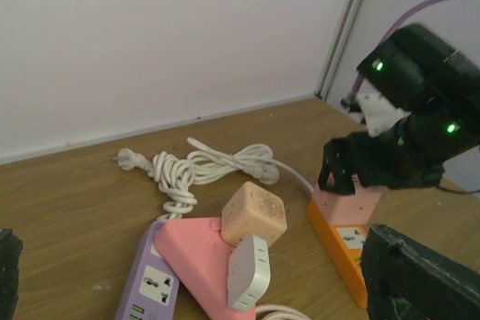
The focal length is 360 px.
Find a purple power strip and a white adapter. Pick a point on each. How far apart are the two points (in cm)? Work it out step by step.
Purple power strip: pixel (146, 307), depth ≈ 35.0 cm
White adapter: pixel (248, 279), depth ≈ 33.1 cm
Gap in the image plane ≈ 10.3 cm
Depth gap = 35.0 − 33.1 = 1.9 cm
Distance = √(gap in the image plane² + depth gap²) = √(10.3² + 1.9²) = 10.5 cm
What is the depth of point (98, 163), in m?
0.581
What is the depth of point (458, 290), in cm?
6.1
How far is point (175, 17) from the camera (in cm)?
61.1
